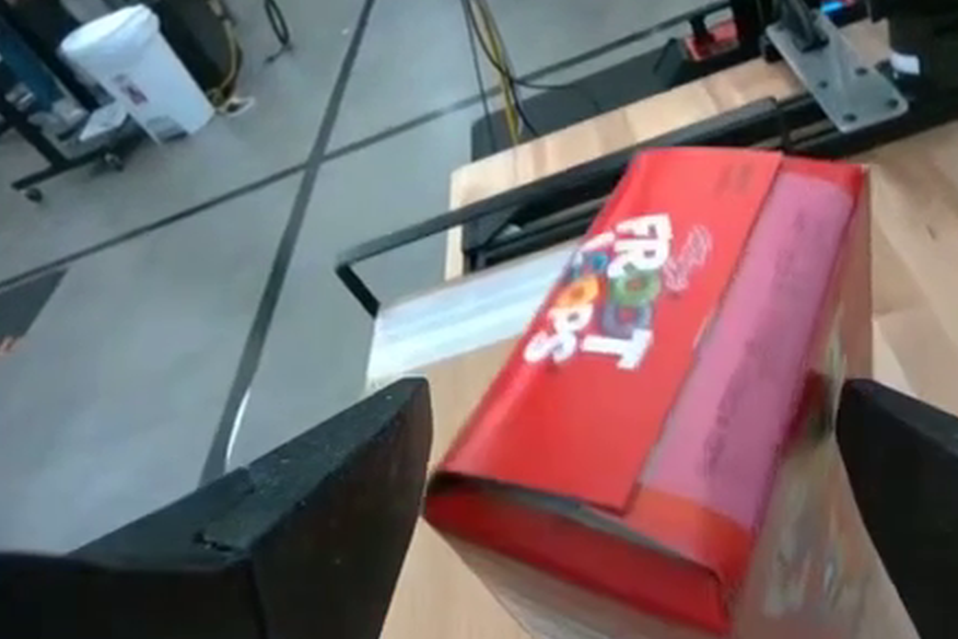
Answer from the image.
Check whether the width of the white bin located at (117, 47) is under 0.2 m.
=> nope
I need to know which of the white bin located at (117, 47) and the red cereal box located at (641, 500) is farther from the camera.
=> For the white bin located at (117, 47) versus the red cereal box located at (641, 500), the deeper object is the white bin.
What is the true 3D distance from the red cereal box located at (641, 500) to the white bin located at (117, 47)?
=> From the red cereal box located at (641, 500) to the white bin located at (117, 47) it is 3.94 m.
